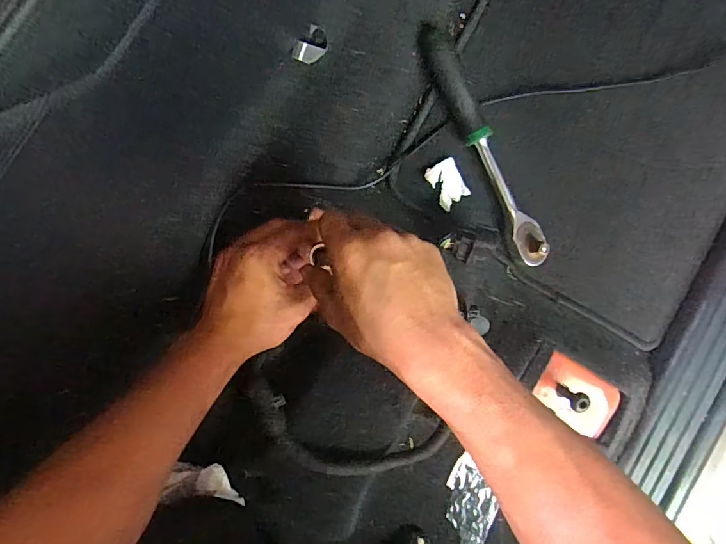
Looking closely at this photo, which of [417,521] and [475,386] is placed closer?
[475,386]

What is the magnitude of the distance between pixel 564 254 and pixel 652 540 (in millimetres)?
324

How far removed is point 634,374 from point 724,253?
184mm

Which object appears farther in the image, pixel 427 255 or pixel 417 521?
pixel 417 521

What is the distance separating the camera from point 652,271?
0.53 m

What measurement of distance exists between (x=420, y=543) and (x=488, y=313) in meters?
0.26

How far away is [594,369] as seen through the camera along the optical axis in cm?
47.9

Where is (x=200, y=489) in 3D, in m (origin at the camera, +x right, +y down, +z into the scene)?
(-0.159, 0.213, 0.444)

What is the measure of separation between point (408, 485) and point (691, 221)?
448 millimetres

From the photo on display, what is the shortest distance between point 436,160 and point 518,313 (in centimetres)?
18.4

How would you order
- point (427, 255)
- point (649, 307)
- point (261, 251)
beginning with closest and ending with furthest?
point (427, 255) < point (261, 251) < point (649, 307)

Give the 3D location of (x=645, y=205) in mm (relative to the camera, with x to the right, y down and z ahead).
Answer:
(327, -78, 526)

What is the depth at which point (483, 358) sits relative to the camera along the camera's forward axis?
29.1 centimetres

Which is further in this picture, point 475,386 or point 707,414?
point 707,414

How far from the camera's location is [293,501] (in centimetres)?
44.4

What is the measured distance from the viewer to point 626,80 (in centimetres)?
52.5

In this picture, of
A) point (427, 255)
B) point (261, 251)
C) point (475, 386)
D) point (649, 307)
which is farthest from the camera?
point (649, 307)

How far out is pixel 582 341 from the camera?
49.0cm

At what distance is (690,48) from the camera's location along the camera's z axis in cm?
51.5

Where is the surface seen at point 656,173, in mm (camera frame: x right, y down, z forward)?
(340, -115, 525)

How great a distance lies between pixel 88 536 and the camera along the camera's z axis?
0.832 ft

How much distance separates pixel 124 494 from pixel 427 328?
0.21m

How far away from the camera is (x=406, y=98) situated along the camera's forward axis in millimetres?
468
